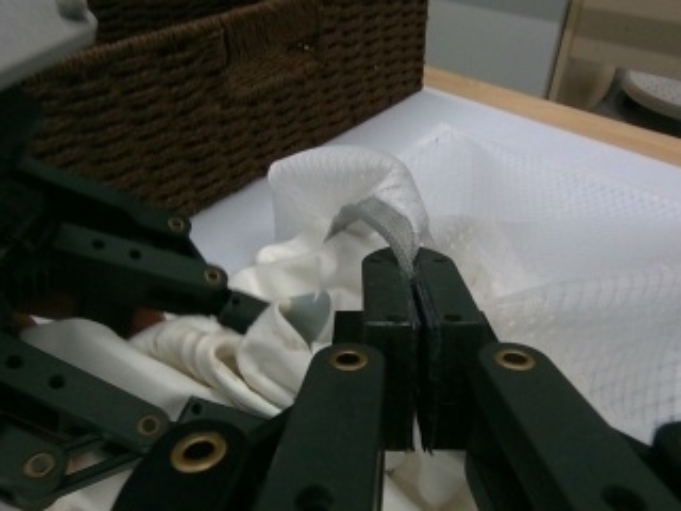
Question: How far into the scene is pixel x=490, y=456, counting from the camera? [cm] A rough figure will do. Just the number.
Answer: 7

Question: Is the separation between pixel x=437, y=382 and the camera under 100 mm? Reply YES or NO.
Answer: YES.

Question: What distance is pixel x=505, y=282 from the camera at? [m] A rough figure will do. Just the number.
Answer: 0.27

